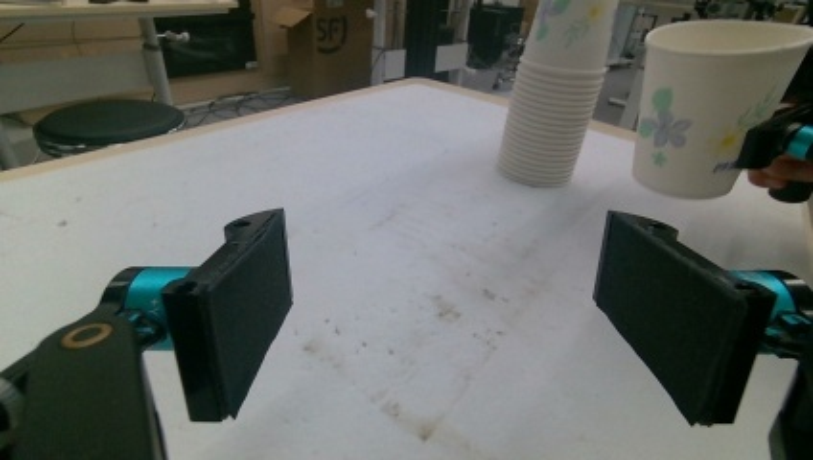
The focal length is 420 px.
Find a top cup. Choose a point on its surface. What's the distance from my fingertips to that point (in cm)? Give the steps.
Where the fingertips would meet: pixel (442, 257), depth ≈ 11.4 cm
Top cup: pixel (572, 29), depth ≈ 31.5 cm
Forward = object depth − fingertip depth = 31.5 − 11.4 = 20.1 cm
Right of the fingertips ≈ 11.6 cm
Down from the fingertips ≈ -16.0 cm
Straight-line distance = √(forward² + right² + down²) = √(20.1² + 11.6² + (-16.0)²) = 28.2 cm
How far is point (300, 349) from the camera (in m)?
0.20
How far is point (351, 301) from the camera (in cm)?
23.5
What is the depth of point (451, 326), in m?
0.23
